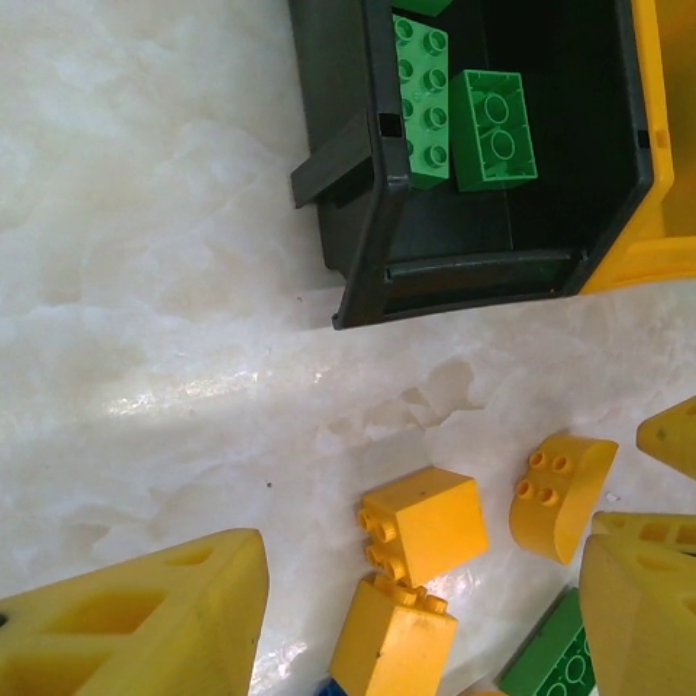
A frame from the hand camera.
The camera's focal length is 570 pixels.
[request] left or right: which way must the green brick seen at (492, 141) shift to be centred horizontally in the frame?
[reply] left
[request] The yellow brick seen at (421, 521) stays where it is. Does the green brick seen at (492, 141) need to move up or down in the image to get there?
[reply] down
[request] Given a 8 cm finger opening, is the green brick seen at (492, 141) too wide? Yes or no?
[reply] no
[request] Is the yellow brick seen at (421, 521) too wide to fit between gripper fingers opened all the way to 10 cm? Yes or no?
[reply] no
